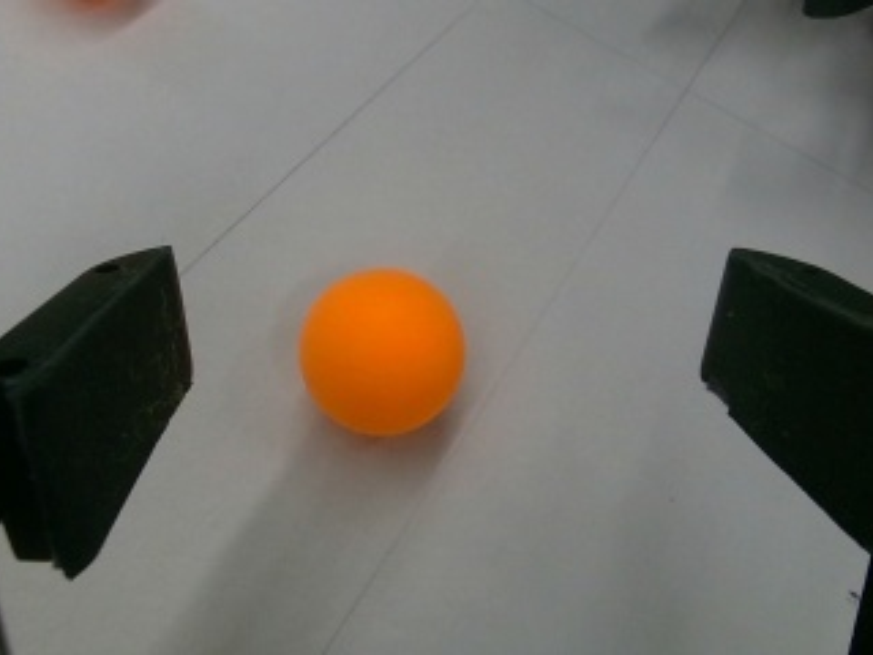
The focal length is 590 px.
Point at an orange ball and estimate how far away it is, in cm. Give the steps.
Location: (383, 342)
Edge pixels: (381, 271), (381, 435)
Apparent size = 435 − 271 = 164 px
Actual size ≈ 3.8 cm
Distance from the camera = focal length × actual size / apparent size = 590 × 3.8 / 164 = 13.7 cm
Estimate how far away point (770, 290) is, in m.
0.08
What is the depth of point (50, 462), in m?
0.06
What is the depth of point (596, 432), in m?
0.17
